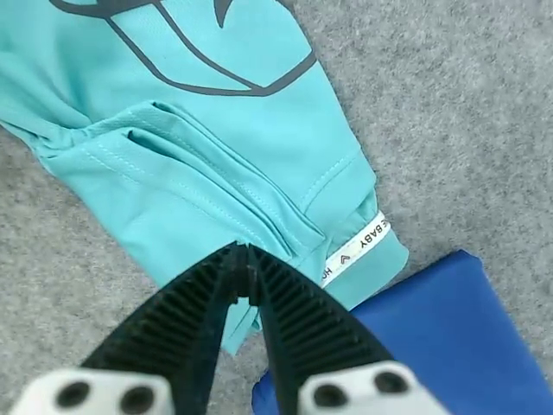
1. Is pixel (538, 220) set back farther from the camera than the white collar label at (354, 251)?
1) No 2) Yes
2) Yes
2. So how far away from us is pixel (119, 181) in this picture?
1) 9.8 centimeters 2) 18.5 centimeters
2) 18.5 centimeters
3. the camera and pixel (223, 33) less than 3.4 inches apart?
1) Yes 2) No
2) No
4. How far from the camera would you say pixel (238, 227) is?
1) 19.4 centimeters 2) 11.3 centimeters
1) 19.4 centimeters
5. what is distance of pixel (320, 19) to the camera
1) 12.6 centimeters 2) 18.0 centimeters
2) 18.0 centimeters
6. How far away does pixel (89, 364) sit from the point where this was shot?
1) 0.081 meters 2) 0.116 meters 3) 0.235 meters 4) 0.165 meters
1) 0.081 meters
